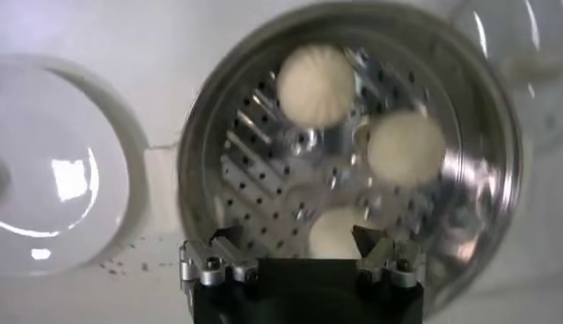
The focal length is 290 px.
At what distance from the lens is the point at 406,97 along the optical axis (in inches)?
12.00

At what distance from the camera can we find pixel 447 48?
24.3cm

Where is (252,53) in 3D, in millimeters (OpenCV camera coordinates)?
(-28, -94, 247)

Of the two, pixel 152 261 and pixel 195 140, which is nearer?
pixel 195 140

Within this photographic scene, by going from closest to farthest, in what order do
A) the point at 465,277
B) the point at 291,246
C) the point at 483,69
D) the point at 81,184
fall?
the point at 483,69
the point at 465,277
the point at 291,246
the point at 81,184

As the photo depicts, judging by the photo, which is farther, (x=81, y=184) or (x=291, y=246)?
(x=81, y=184)

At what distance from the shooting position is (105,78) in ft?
1.382

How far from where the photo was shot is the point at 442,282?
0.274m

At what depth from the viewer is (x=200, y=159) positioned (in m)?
0.284

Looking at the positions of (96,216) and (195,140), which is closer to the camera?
(195,140)

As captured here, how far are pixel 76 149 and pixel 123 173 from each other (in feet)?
0.271

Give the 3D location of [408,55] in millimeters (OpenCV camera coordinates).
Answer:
(126, -109, 291)

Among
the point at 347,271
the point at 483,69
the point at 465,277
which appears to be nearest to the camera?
the point at 347,271

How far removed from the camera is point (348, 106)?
0.268 m

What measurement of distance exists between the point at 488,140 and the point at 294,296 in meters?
0.249

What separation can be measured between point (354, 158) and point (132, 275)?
0.425 meters

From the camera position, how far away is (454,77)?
0.901ft

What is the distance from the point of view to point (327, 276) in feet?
0.503

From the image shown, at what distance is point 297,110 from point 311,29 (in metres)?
0.077

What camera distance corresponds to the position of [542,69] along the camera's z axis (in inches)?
17.76

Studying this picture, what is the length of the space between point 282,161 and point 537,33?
45.4 cm

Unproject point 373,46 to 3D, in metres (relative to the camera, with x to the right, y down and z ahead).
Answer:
(0.089, -0.118, 0.289)

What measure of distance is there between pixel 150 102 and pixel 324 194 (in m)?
0.297
